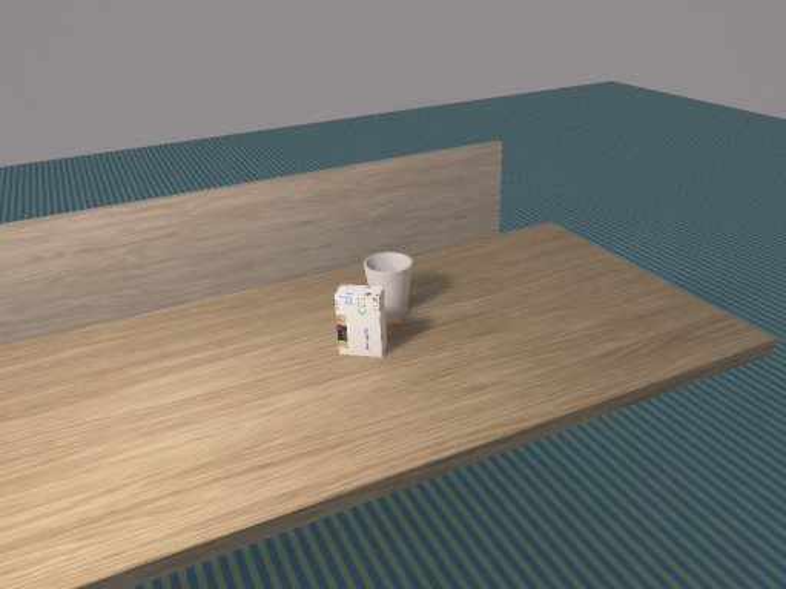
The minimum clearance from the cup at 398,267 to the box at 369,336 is 7.4 cm.
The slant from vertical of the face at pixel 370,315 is 0 degrees.
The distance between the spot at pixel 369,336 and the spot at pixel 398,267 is 18.6 cm.
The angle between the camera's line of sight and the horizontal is 27 degrees.
